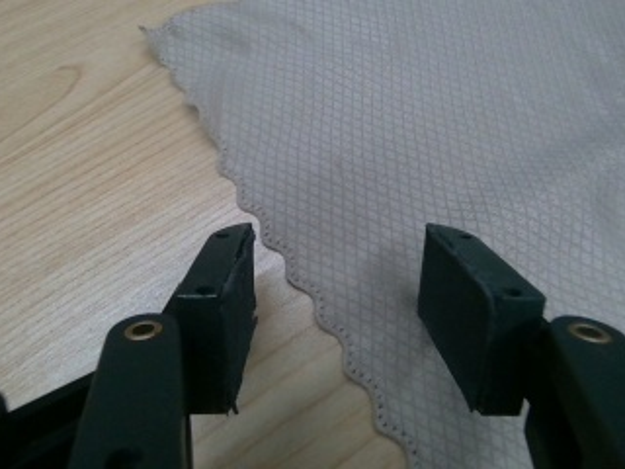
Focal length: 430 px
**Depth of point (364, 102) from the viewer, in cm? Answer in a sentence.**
Point (364, 102) lies at roughly 13.8 cm from the camera.

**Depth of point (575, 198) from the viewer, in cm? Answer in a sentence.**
Point (575, 198) lies at roughly 12.4 cm from the camera.

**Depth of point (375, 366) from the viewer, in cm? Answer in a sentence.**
Point (375, 366) lies at roughly 10.5 cm from the camera.

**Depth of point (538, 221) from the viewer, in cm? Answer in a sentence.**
Point (538, 221) lies at roughly 12.1 cm from the camera.

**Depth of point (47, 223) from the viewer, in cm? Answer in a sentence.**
Point (47, 223) lies at roughly 12.0 cm from the camera.

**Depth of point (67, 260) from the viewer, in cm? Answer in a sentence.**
Point (67, 260) lies at roughly 11.6 cm from the camera.

